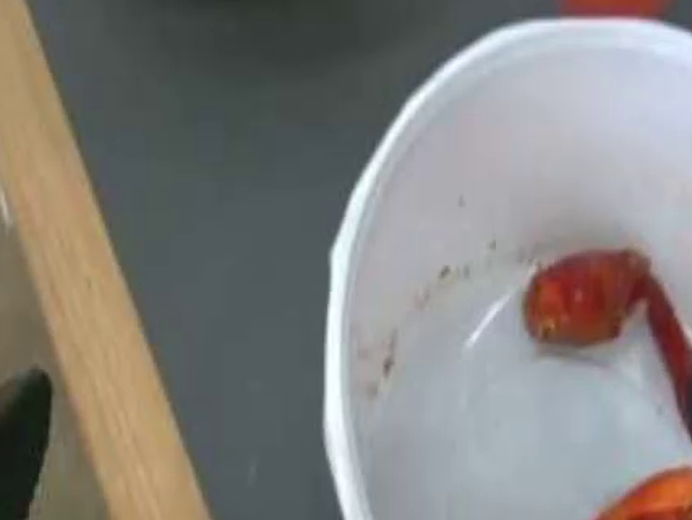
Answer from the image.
Estimate the real-world distance between point <443, 289> and point <253, 89>.

11.6 centimeters.

In this picture, how far from the camera is point <357, 491>?

20.8 centimeters.

How far off is point <496, 404> from point <243, 464>?

10.6 centimeters.

